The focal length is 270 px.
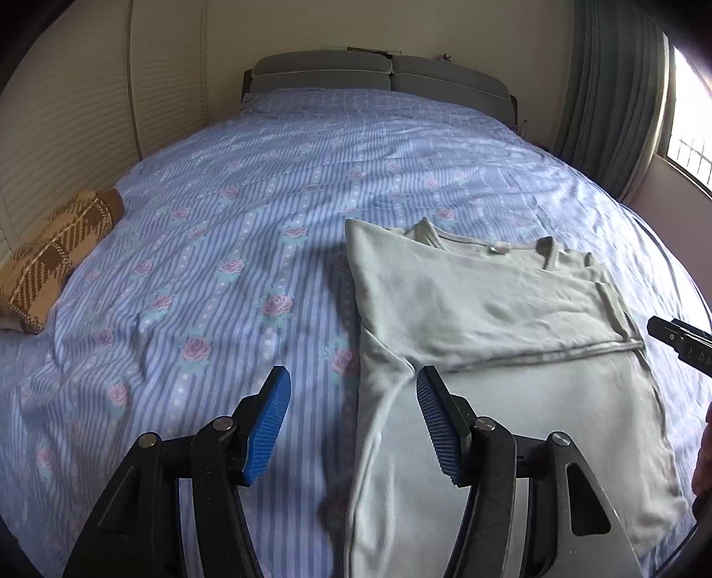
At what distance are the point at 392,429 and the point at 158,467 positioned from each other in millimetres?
120

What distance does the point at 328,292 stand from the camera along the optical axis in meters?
0.202

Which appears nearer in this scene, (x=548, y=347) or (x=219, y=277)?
(x=548, y=347)

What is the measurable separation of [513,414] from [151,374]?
0.788 ft

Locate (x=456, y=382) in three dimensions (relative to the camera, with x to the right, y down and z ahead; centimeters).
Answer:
(6.7, 5.2, 16.2)

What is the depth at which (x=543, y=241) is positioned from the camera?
266 mm

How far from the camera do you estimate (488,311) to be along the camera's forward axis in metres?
0.196

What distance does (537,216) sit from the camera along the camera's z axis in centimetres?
31.4

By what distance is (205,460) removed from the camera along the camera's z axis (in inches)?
2.19

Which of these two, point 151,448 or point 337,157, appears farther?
point 337,157

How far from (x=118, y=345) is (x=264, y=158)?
380mm

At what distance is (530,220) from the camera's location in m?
0.303

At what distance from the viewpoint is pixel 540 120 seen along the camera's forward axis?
1.539 metres

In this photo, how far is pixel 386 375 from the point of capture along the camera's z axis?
15.6cm

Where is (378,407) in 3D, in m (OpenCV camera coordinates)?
(0.014, 0.058, 0.143)

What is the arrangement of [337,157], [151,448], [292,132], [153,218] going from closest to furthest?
1. [151,448]
2. [153,218]
3. [337,157]
4. [292,132]

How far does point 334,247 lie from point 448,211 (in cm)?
14.8

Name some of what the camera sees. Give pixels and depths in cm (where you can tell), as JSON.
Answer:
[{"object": "pale green long-sleeved shirt", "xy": [480, 320], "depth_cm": 18.6}, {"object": "brown plaid cushion", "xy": [53, 258]}]
